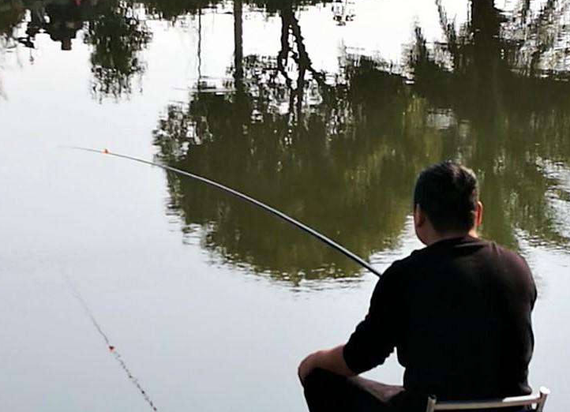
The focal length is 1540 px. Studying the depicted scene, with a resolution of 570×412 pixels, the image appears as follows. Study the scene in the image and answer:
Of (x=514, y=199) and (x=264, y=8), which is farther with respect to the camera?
(x=264, y=8)

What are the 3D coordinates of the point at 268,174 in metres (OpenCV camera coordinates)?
(-0.09, -0.17, 7.97)

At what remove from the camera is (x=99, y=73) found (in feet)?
36.9

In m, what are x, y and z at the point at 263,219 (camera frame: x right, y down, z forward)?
(-0.10, 0.06, 7.15)

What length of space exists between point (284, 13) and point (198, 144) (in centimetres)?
537

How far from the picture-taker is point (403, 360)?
352 centimetres

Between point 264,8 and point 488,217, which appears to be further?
point 264,8

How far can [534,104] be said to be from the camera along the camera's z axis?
973 cm

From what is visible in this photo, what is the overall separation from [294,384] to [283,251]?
1549 mm

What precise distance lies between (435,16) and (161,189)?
6.44 meters

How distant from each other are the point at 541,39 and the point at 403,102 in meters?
2.89

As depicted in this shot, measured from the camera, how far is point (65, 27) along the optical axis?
13.4m

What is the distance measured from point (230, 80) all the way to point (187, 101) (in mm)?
750

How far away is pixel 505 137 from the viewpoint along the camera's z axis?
28.8 ft

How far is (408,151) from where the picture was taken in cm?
848

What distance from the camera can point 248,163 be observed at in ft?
26.9

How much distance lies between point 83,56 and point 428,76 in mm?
2855

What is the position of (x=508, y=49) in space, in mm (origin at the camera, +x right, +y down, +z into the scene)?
(1727, -1213, 11907)

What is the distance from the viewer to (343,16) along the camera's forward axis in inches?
540

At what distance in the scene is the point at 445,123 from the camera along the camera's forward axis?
919cm
